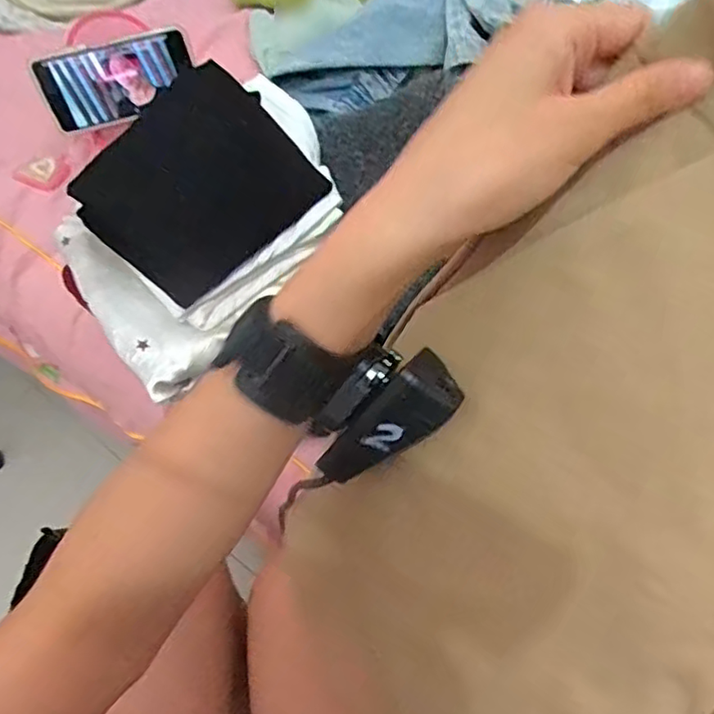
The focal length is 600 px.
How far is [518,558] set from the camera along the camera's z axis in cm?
25.3

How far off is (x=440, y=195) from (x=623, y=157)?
83 millimetres

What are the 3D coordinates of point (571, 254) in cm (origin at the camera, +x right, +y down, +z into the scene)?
(8.3, -3.9, 22.9)

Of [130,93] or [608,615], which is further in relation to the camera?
[130,93]

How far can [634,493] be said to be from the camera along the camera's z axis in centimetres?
22.8

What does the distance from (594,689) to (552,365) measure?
5.42 inches

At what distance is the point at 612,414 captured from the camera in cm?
22.7

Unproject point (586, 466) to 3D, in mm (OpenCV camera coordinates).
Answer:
(93, 44, 235)

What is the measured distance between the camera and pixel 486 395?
0.824ft

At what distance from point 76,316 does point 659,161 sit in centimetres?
60.1

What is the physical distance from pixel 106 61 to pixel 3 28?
320mm

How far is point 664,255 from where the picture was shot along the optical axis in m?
0.22

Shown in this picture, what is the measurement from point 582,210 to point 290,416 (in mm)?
143

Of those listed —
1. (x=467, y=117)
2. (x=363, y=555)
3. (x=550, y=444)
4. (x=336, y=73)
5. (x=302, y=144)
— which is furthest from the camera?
(x=336, y=73)

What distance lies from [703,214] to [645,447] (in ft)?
0.29

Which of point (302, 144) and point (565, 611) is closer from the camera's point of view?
point (565, 611)

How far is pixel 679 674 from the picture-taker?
0.730 ft

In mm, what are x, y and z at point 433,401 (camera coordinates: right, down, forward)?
(33, 20, 258)

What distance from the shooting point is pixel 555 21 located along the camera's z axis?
21.4 cm

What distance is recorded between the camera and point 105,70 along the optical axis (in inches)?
27.00

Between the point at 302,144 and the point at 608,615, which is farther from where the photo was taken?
the point at 302,144

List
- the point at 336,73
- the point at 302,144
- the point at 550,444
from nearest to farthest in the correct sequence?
the point at 550,444, the point at 302,144, the point at 336,73

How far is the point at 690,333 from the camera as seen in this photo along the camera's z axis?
0.21 m
